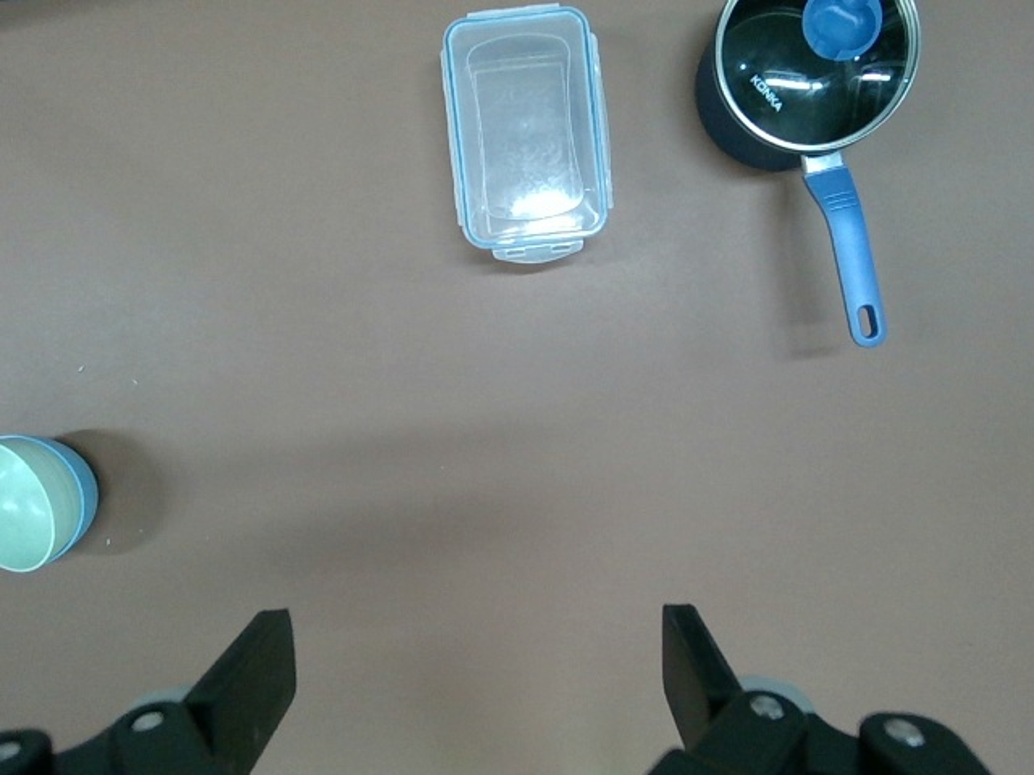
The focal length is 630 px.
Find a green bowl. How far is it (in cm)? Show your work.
Pixel: (25, 504)
Opposite edges: (49, 439), (49, 562)
Size in pixels = 562 - 439 = 123 px
Real size ~ 11.8 cm
Depth = focal length * real size / size in pixels = 630 * 11.8 / 123 = 60.4 cm
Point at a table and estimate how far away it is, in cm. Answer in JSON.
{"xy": [479, 656], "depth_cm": 66.4}
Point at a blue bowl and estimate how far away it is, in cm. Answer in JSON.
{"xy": [83, 493], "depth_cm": 61.8}
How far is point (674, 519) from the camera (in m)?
0.647
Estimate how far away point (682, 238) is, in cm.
62.3
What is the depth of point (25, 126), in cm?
63.0
